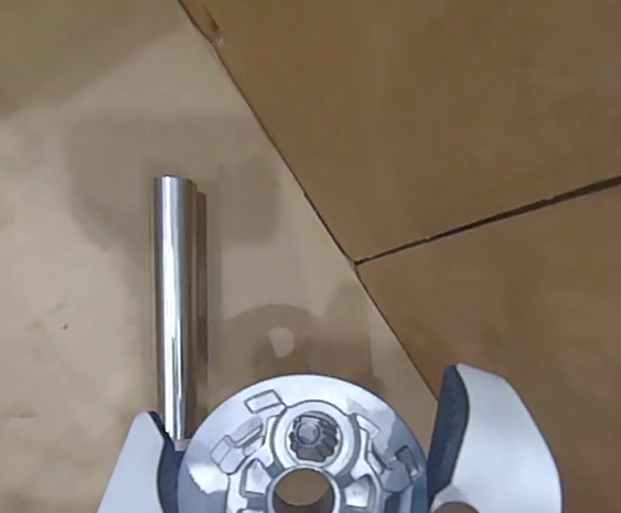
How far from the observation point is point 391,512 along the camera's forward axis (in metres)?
0.101

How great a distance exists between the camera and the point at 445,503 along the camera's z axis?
3.14 inches

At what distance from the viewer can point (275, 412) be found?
0.107 meters

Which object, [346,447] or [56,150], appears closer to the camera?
[346,447]

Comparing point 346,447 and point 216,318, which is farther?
point 216,318

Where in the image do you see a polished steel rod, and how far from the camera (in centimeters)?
(174, 300), 17.4 centimeters

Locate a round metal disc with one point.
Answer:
(301, 509)

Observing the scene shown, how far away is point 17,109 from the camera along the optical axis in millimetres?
189

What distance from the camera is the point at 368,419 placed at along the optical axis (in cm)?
10.6

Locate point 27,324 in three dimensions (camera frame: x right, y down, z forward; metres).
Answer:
(-0.099, 0.025, 0.183)

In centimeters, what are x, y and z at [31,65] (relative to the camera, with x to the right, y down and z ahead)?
(-9.3, -6.1, 19.1)

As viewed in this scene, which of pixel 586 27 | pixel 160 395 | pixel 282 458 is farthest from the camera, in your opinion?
pixel 160 395

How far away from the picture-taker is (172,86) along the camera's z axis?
0.200m

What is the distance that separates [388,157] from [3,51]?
137mm

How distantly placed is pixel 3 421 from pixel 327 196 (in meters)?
0.137

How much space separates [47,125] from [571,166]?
16.9cm

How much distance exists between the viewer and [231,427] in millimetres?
106

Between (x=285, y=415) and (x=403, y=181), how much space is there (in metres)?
0.064

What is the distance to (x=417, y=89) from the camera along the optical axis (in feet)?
0.357
